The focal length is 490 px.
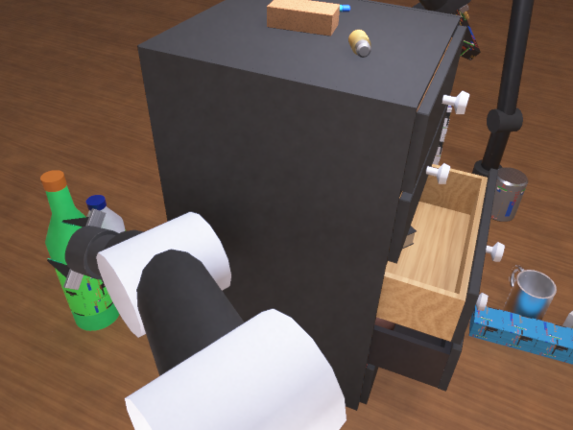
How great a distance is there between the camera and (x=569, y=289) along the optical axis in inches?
38.05

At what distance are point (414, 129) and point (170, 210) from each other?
352 millimetres

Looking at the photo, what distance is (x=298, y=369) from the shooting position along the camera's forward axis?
316 millimetres

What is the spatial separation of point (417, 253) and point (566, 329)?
347 millimetres

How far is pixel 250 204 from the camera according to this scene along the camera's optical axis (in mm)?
600

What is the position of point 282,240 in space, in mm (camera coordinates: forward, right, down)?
(613, -4, 31)

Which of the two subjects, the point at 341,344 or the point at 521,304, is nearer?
the point at 341,344

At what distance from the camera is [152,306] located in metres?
0.44

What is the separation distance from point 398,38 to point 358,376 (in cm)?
46.8

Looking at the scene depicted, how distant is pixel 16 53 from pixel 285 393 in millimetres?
1883

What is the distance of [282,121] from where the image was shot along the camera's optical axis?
507mm

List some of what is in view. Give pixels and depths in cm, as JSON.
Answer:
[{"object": "mug", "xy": [534, 286], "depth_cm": 90.5}, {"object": "plug", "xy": [360, 43], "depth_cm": 50.9}, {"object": "can", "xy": [508, 193], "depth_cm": 106.9}]

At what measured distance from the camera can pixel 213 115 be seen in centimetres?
54.0

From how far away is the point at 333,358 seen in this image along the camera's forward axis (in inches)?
28.24

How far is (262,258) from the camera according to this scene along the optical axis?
649mm

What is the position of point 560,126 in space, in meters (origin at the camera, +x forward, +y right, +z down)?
(1.483, 0.859, -0.278)

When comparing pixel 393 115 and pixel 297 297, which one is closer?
pixel 393 115
